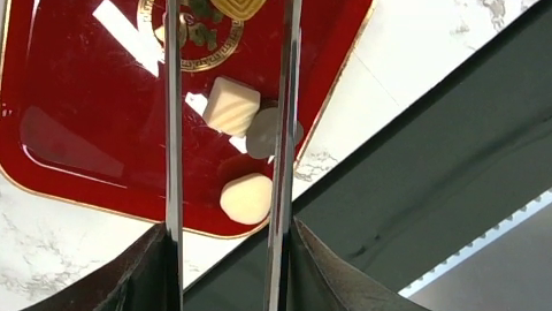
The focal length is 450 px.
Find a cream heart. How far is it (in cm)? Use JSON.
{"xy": [247, 197], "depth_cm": 27.3}
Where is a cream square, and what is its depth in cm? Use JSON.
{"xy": [231, 105], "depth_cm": 24.5}
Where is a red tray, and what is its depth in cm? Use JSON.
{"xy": [77, 68], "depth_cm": 24.5}
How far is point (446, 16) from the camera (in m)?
0.247
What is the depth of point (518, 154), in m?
0.292
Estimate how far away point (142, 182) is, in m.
0.283
